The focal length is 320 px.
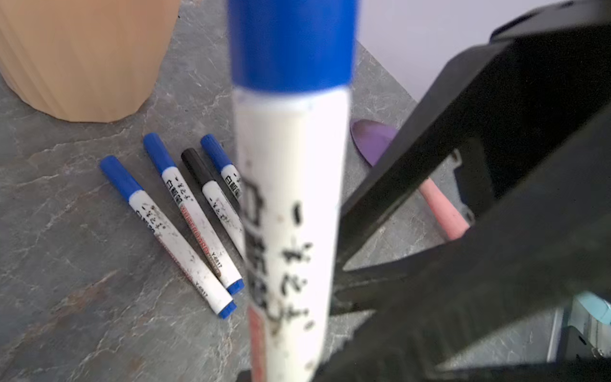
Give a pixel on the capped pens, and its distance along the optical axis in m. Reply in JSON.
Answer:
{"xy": [198, 221], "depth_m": 0.229}

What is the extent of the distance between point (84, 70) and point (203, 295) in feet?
0.506

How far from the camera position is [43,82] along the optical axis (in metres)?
0.196

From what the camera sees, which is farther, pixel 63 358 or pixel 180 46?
pixel 180 46

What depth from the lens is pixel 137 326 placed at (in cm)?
18.5

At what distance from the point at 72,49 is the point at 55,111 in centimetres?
6.3

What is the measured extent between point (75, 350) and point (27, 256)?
61mm

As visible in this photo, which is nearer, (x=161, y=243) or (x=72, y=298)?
(x=72, y=298)

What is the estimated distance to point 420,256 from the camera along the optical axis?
101 mm

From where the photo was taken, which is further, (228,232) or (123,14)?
(228,232)

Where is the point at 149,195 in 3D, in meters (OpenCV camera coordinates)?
(-0.119, 0.003, 0.235)

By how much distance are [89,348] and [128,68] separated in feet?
0.545

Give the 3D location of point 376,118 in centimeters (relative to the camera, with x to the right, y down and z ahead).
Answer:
(9.4, -9.1, 45.7)

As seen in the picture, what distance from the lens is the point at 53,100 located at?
0.690 ft

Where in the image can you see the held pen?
(287, 247)

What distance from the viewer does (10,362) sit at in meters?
0.148

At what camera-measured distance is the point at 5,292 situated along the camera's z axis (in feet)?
0.530

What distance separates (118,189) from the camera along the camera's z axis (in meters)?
0.219

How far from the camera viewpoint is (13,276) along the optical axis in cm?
16.7
